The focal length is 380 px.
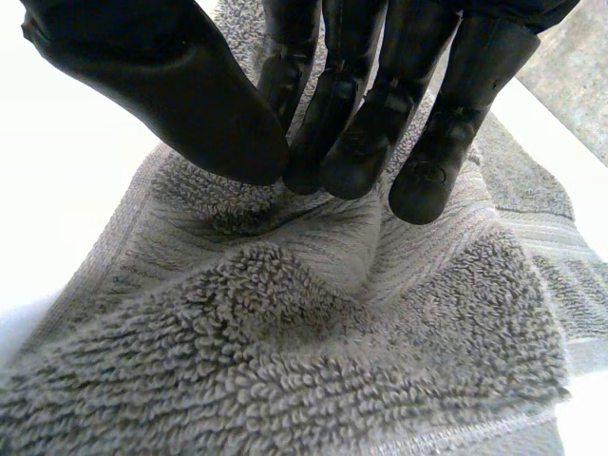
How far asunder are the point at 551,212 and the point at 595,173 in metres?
0.343

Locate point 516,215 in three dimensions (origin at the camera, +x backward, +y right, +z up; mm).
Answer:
(-246, 143, 6)

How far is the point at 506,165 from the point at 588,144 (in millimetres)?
423

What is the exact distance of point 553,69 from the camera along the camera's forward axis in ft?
2.006

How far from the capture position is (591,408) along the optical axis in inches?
6.64

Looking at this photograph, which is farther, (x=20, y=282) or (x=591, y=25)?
(x=591, y=25)

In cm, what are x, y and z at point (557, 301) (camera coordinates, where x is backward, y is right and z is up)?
(-20.0, 13.9, -4.1)

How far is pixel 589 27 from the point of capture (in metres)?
0.571

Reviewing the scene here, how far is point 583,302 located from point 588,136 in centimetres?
50.9

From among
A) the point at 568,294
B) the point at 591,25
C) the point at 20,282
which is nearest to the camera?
the point at 20,282

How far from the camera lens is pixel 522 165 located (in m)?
0.305

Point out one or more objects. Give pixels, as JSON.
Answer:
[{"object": "towel", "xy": [285, 361]}]

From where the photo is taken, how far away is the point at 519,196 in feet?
0.863

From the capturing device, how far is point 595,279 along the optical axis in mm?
237

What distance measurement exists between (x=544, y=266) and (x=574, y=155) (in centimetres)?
40.1

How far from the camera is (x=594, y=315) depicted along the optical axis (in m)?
0.208

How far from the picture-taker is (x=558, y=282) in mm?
211
